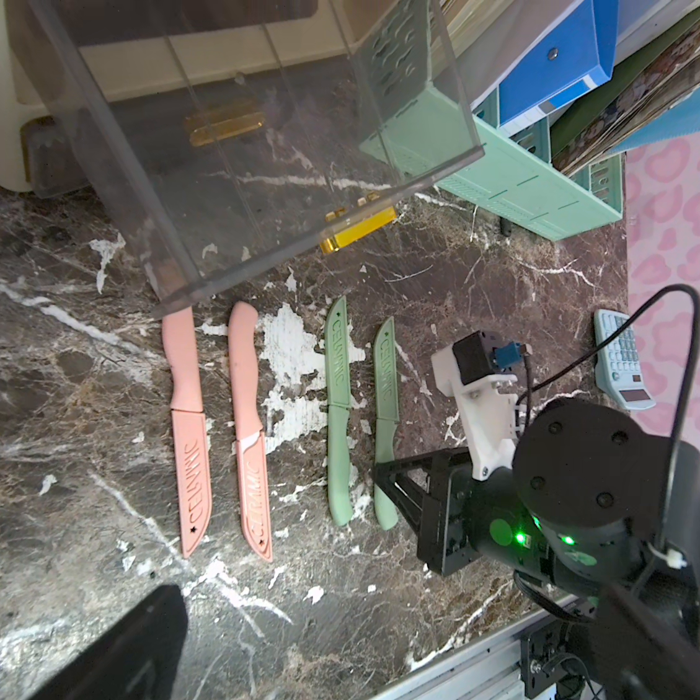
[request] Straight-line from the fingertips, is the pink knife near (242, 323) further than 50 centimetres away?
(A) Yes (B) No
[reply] (B) No
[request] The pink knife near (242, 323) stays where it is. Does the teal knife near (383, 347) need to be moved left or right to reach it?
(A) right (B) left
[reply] (B) left
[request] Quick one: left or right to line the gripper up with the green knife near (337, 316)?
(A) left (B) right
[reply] (A) left
